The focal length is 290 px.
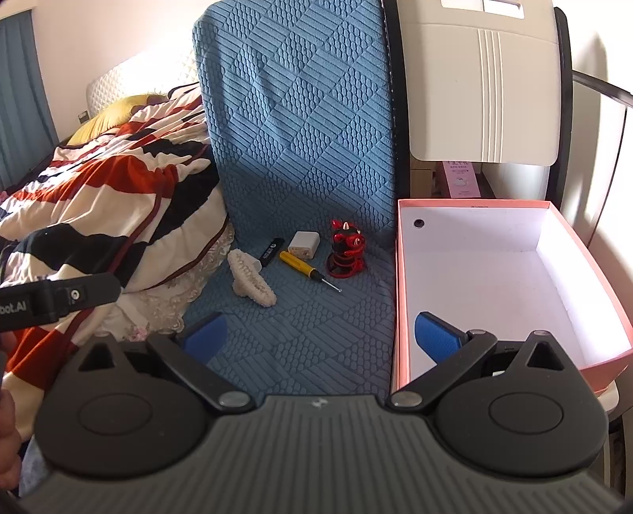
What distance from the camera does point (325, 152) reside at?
0.504m

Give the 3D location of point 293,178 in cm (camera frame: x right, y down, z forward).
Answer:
(-5.3, -11.8, 54.8)

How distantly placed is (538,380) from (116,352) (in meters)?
0.113

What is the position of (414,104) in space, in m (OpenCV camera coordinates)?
(0.149, -0.218, 0.417)

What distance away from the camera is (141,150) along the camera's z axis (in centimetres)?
59.7

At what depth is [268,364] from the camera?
1.277 ft

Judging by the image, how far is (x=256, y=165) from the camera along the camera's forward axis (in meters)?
0.549

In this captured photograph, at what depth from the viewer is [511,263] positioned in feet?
1.544

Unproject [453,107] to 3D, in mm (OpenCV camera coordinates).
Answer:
(213, -215, 406)

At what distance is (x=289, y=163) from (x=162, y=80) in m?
1.554

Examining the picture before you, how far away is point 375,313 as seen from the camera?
44.2cm

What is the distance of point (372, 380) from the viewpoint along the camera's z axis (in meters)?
0.348

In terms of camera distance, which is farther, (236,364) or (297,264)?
(297,264)

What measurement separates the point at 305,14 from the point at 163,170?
0.394m

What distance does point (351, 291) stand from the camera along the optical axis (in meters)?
0.489

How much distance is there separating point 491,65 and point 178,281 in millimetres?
655

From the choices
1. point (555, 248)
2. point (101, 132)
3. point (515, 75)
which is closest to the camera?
point (515, 75)

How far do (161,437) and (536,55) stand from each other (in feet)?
1.937

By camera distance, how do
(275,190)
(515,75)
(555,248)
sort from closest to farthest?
1. (515,75)
2. (555,248)
3. (275,190)

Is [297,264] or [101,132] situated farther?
[101,132]

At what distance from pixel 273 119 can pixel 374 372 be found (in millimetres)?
441

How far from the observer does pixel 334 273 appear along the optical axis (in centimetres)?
52.5

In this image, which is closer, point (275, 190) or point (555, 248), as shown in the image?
point (555, 248)
